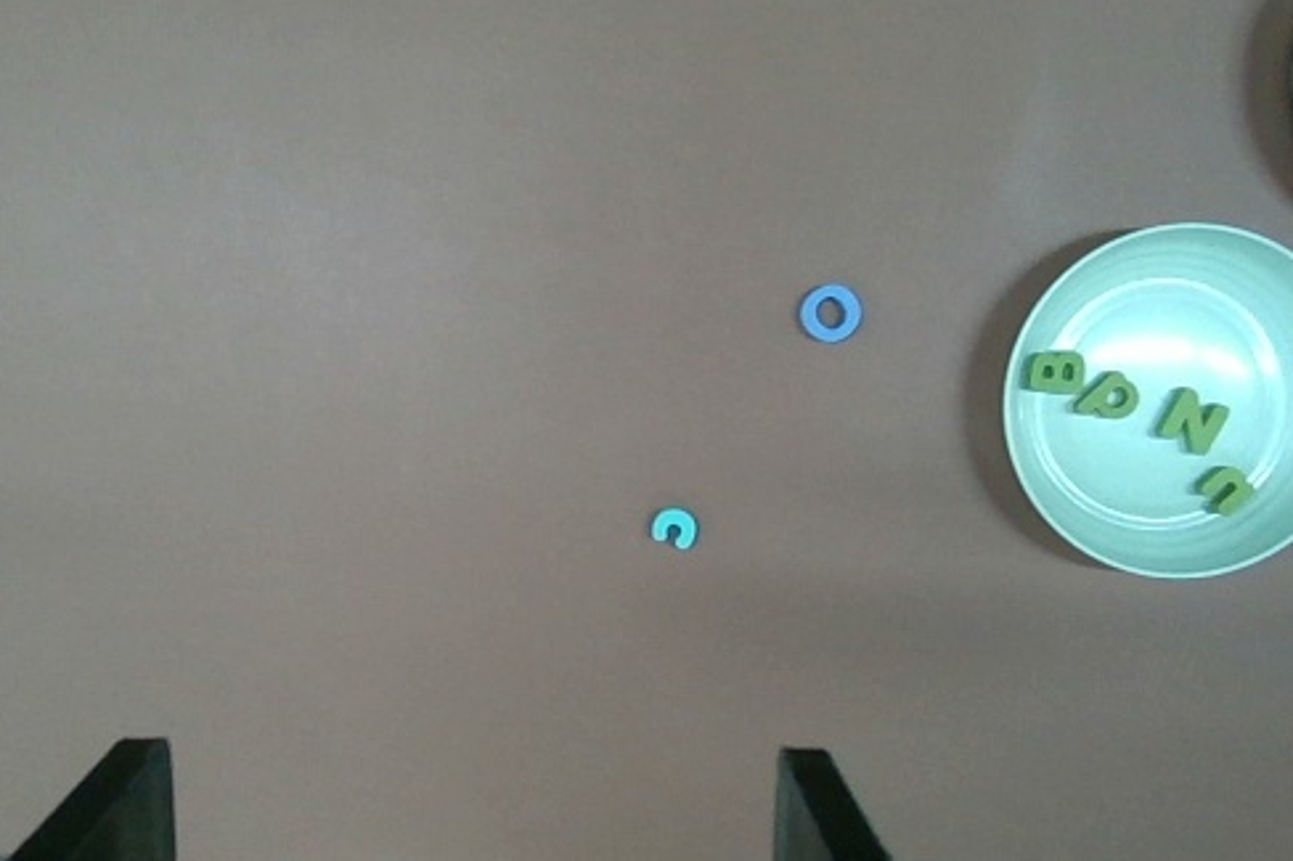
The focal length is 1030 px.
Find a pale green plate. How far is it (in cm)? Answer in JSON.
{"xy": [1212, 311], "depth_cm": 58.4}
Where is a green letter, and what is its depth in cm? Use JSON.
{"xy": [1188, 422], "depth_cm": 58.5}
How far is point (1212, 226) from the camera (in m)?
0.561
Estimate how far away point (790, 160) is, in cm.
59.4
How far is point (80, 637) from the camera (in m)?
0.633
